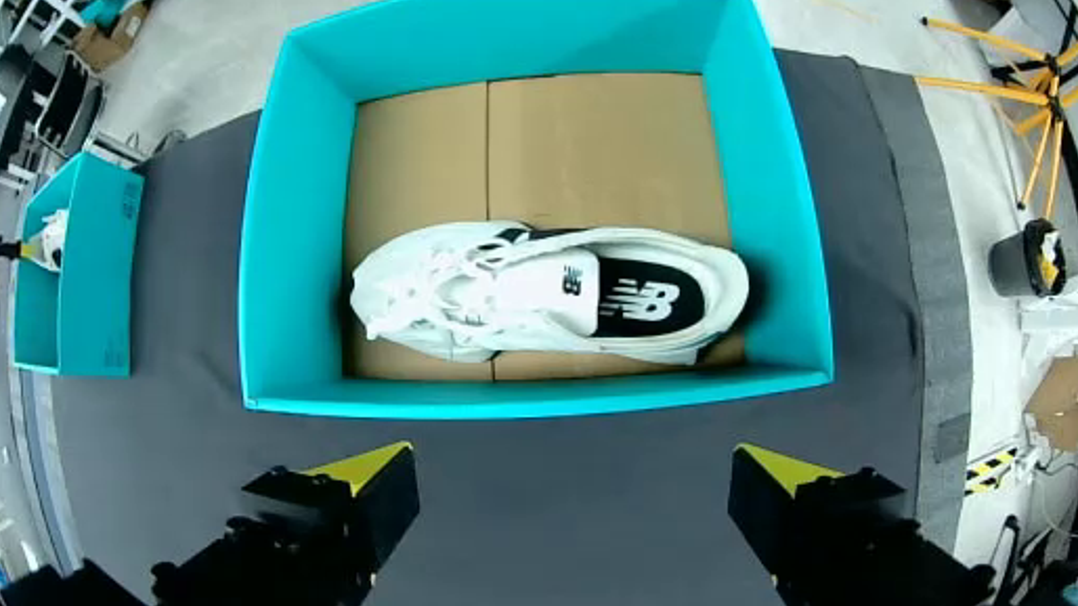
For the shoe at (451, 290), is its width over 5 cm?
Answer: yes
